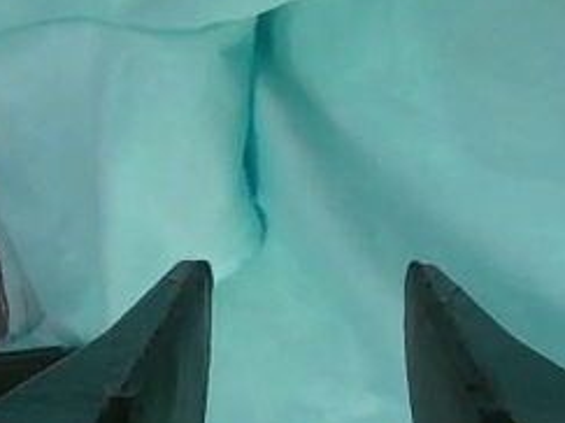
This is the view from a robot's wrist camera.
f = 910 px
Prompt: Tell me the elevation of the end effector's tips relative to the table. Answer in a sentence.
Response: The tips are 87 millimetres up.

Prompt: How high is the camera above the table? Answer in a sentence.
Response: The camera is at 186 millimetres.

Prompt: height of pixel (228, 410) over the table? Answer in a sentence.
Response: Its height is 0 millimetres.

